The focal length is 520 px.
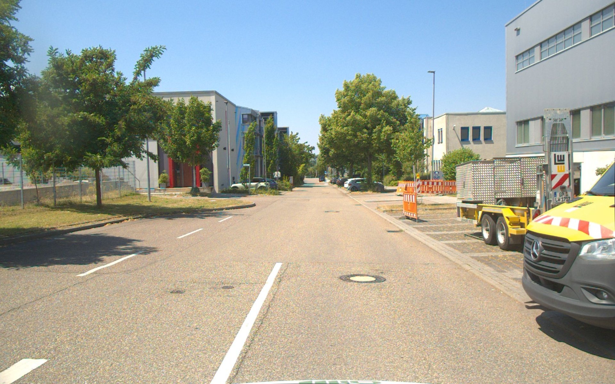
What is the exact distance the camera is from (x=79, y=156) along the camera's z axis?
23.1m

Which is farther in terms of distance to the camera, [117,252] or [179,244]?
[179,244]

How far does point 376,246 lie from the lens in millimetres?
12954

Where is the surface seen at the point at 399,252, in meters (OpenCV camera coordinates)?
(2.02, 1.40, 11.96)

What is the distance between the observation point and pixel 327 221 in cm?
2079

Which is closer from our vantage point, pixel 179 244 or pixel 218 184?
pixel 179 244

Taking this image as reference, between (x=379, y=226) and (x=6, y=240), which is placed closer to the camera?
(x=6, y=240)

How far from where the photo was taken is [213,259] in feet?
35.2

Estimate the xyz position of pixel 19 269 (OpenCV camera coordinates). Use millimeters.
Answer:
(-5173, 1360, 9133)

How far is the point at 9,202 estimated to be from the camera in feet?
70.9

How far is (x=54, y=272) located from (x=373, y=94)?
147 ft

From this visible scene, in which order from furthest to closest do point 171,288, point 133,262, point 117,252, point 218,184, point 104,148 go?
1. point 218,184
2. point 104,148
3. point 117,252
4. point 133,262
5. point 171,288

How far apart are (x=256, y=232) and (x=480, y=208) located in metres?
6.72

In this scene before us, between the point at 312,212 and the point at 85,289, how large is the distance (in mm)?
18964

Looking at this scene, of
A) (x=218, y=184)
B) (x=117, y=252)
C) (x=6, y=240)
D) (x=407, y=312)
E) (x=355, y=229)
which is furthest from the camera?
(x=218, y=184)

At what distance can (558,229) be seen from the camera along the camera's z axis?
5197 mm

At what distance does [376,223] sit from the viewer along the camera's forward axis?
19.9m

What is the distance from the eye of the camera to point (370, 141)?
51085 mm

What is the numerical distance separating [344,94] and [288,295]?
46577mm

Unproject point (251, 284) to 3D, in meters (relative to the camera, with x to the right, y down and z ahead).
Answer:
(-0.97, 1.44, 8.22)

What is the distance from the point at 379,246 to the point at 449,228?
4.76 meters

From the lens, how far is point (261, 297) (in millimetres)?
7213

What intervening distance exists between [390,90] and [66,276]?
155 feet
